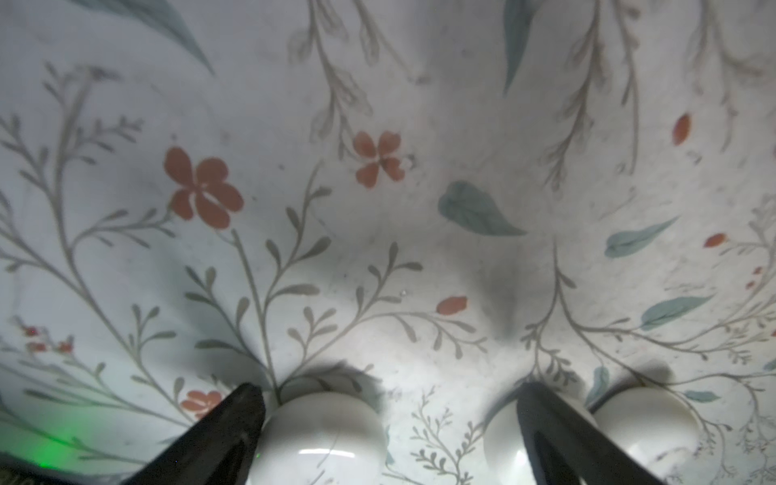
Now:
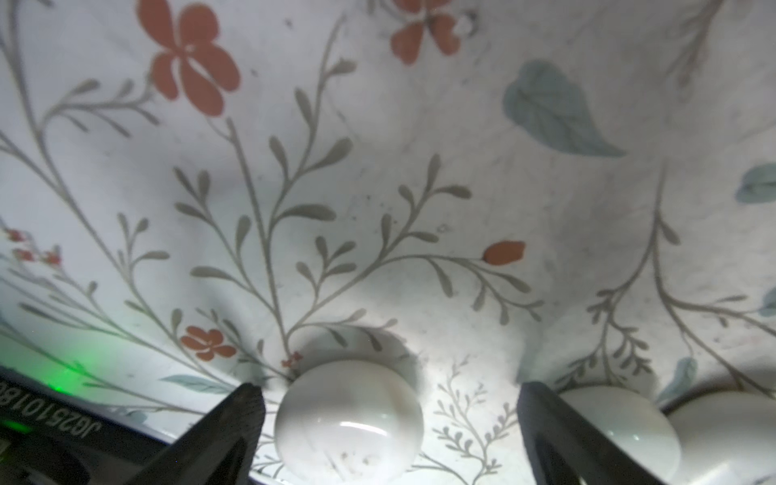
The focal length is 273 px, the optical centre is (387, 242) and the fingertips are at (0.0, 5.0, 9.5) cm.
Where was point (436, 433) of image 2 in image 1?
[414, 456]
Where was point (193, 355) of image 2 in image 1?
[192, 416]
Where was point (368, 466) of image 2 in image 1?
out of view
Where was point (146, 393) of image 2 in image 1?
[143, 458]
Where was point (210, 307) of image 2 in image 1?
[211, 373]
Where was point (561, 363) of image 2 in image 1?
[508, 383]
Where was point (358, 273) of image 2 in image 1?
[339, 332]
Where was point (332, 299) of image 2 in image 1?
[318, 354]
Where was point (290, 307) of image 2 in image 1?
[282, 365]
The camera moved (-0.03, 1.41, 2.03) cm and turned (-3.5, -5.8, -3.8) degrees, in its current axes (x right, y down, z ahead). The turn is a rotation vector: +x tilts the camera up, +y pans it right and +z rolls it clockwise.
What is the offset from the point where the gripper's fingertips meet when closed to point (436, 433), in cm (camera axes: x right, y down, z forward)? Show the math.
Match in image 1: (414, 456)
Lens distortion: small
With the camera's turn undone = (414, 456) rotated by (3.5, 5.8, 3.8) degrees = (427, 435)
Parallax in x = 427 - 436 = -9 px, too small to triangulate
Estimated depth ~ 11.4 cm
Right of the camera ~ 2.1 cm
Down from the camera ~ 7.5 cm
From the fingertips = (right, down, depth) - fingertips = (2.1, 7.5, 11.4) - (0.0, 5.0, 9.5) = (2.1, 2.5, 1.9) cm
Would the fingertips close on that exact spot? no
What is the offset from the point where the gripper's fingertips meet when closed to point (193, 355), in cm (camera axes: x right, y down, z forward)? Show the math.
Match in image 1: (192, 416)
Lens distortion: small
With the camera's turn undone = (192, 416) rotated by (3.5, 5.8, 3.8) degrees = (227, 372)
Parallax in x = 227 - 193 = 34 px
Pixels from centre = 227 - 387 = -160 px
Depth = (focal length * move right - pixels from centre * move ahead) / parallax = (273 * (-0.03) - (-160) * 2.03) / 34 = (-8.19 - (-324.8)) / 34 = 316.61 / 34 = 9.3 cm
Right of the camera ~ -6.6 cm
Down from the camera ~ 3.6 cm
From the fingertips = (right, down, depth) - fingertips = (-6.6, 3.6, 9.3) - (0.0, 5.0, 9.5) = (-6.6, -1.4, -0.2) cm
Would the fingertips close on that exact spot? no
